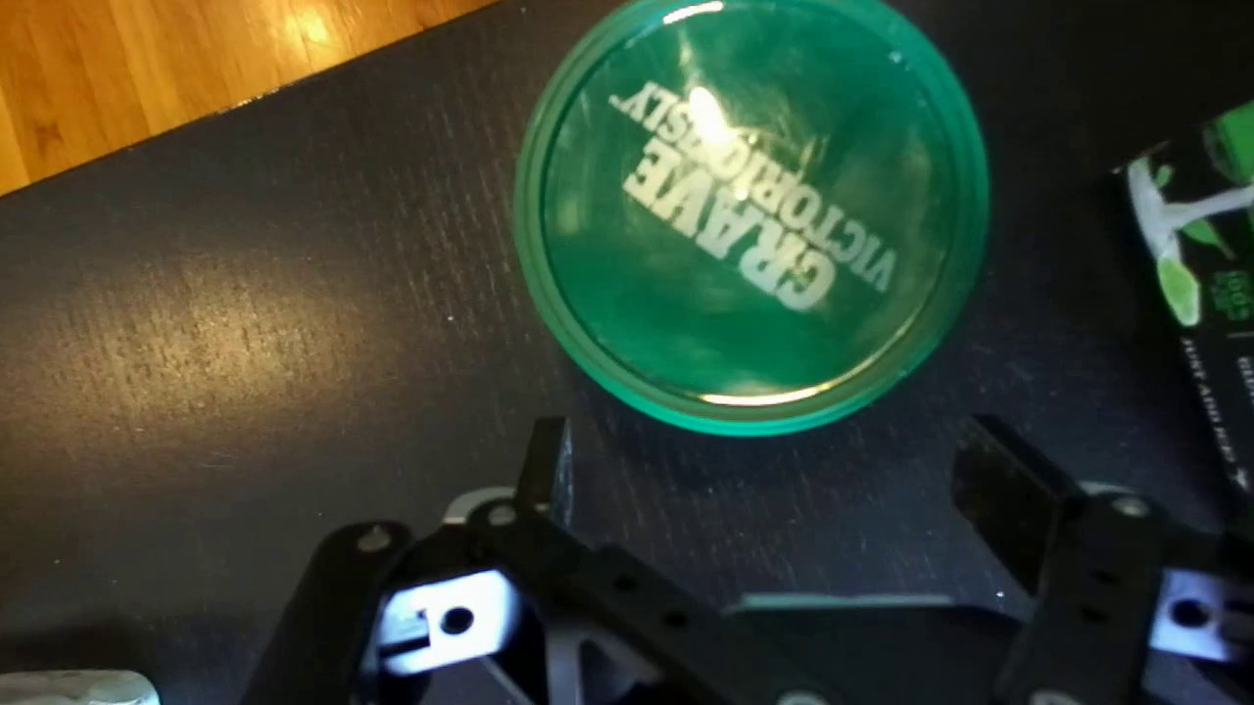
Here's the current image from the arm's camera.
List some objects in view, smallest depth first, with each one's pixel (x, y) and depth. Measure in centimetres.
- green round plastic container: [744, 217]; 13.5 cm
- black and green box: [1192, 197]; 16.1 cm

